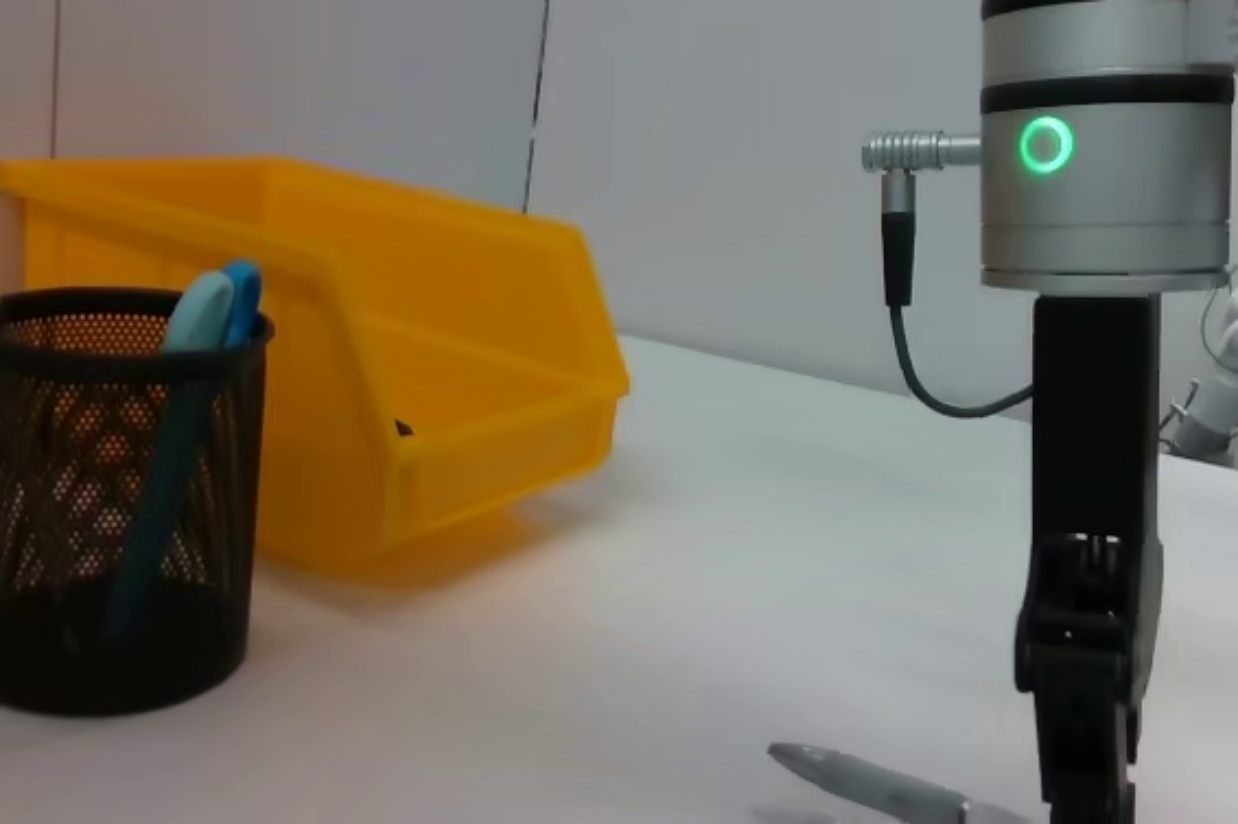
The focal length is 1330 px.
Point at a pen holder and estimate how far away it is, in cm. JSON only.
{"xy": [121, 521], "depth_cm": 36.5}
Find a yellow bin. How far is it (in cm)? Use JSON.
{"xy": [418, 368], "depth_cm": 59.1}
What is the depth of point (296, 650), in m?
0.425
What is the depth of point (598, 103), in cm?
89.8
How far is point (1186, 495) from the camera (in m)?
0.712
